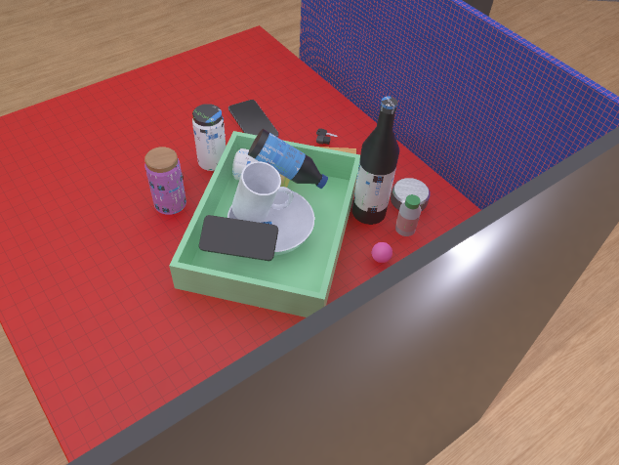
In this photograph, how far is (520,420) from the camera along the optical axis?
69.88 inches

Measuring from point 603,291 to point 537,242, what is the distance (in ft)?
4.954

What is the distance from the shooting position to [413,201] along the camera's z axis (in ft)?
3.968

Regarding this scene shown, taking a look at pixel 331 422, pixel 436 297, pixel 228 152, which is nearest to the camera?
pixel 436 297

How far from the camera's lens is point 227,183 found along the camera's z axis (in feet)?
4.408

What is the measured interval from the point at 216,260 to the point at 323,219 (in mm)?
254

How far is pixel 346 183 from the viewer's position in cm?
136.1

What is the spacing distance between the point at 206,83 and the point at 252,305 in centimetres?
72.3

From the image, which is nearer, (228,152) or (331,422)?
(331,422)

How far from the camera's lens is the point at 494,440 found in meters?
1.731

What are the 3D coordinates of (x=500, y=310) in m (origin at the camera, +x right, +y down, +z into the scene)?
(0.309, 0.126, 0.944)

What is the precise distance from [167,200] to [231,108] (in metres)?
0.381

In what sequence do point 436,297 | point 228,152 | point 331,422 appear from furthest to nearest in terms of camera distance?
point 228,152
point 331,422
point 436,297

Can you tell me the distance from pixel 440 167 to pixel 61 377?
110.2 cm

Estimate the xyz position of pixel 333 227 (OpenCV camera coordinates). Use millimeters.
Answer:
(52, -12, 1272)

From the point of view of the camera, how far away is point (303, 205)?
1.255 meters

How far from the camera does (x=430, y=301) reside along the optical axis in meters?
0.685

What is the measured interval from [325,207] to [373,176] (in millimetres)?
171

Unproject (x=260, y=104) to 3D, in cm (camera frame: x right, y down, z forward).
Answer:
(-12.9, -33.5, 153.8)

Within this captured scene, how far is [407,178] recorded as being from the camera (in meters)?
1.334

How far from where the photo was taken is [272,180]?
46.64 inches

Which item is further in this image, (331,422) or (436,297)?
(331,422)
